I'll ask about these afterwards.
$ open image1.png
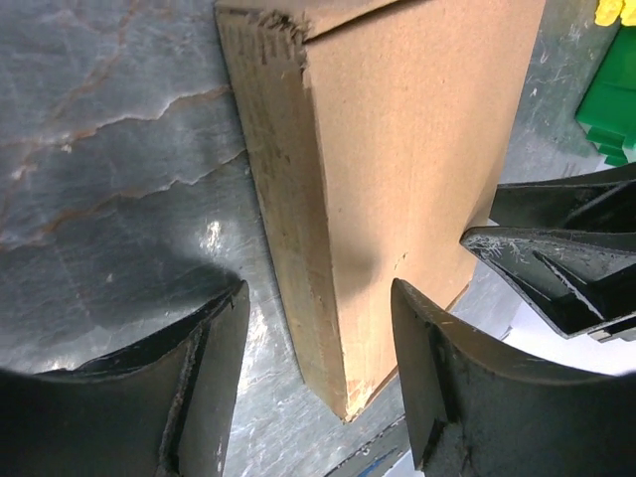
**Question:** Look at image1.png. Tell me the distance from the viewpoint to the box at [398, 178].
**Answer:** About 13.0 cm

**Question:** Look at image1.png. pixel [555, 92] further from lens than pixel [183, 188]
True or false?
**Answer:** True

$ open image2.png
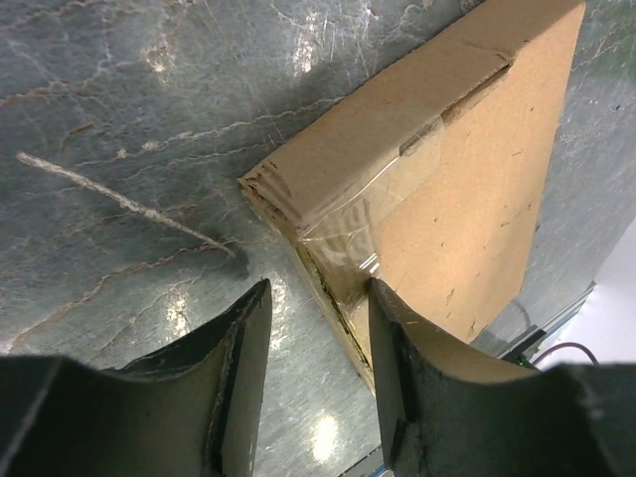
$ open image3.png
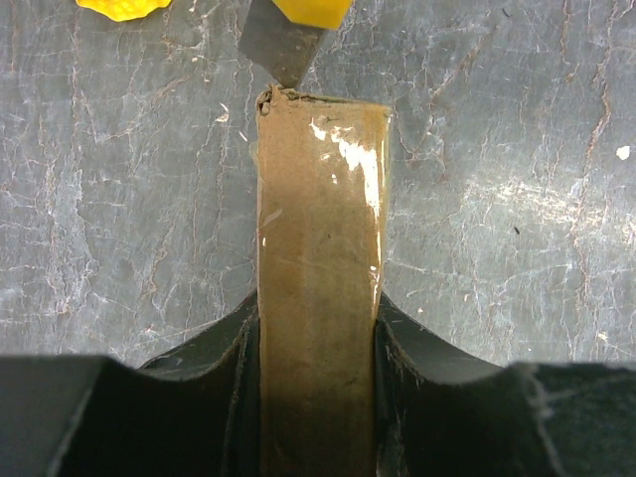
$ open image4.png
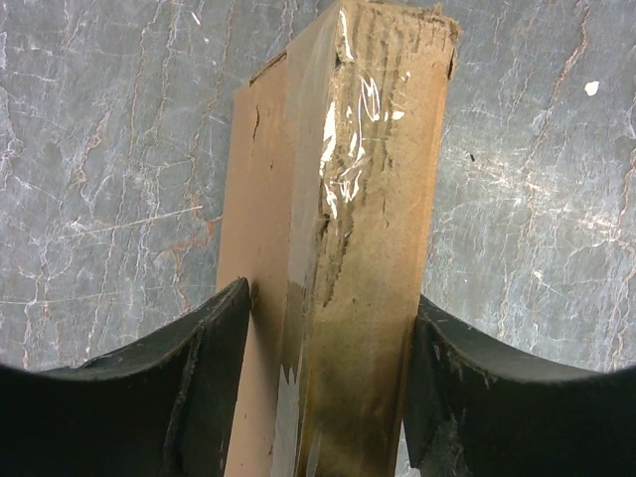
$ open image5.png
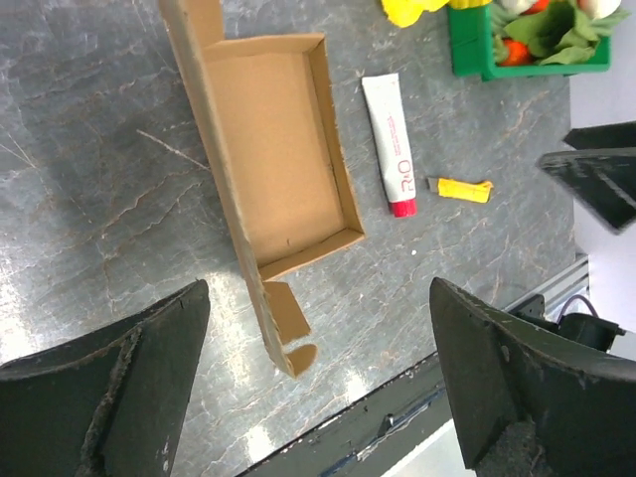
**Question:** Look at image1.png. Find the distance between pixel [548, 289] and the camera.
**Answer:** About 21.3 cm

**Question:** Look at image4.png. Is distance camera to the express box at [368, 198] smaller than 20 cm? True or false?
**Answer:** True

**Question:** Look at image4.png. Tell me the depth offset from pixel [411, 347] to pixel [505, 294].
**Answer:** About 10.3 cm

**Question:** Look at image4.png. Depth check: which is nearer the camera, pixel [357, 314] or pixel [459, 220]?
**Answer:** Pixel [357, 314]

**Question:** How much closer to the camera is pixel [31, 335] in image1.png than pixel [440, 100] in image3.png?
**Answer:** 11.7 cm

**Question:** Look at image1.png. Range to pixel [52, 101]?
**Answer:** About 8.2 cm

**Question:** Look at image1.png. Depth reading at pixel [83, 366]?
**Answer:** About 7.3 cm

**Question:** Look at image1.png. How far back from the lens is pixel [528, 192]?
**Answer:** About 22.2 cm

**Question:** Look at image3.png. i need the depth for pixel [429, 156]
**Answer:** About 22.0 cm

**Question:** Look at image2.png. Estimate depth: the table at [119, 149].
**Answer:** About 9.8 cm

